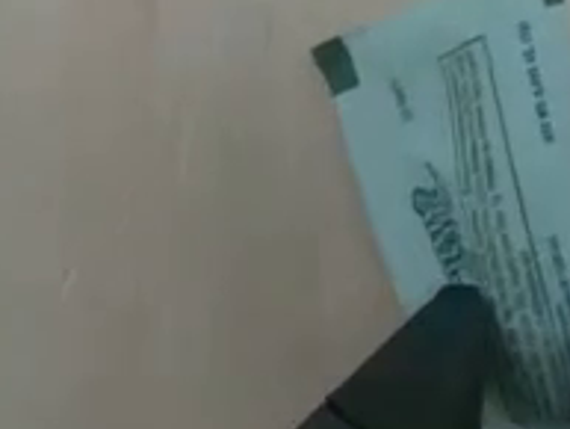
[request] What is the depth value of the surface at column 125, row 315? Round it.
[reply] around 13 cm
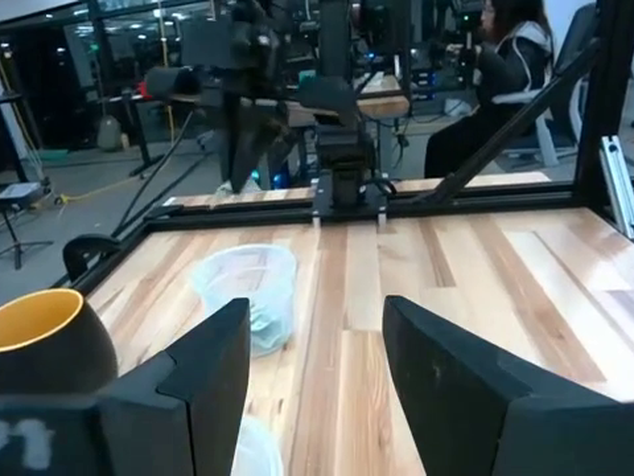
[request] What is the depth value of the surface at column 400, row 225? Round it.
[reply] around 70 cm
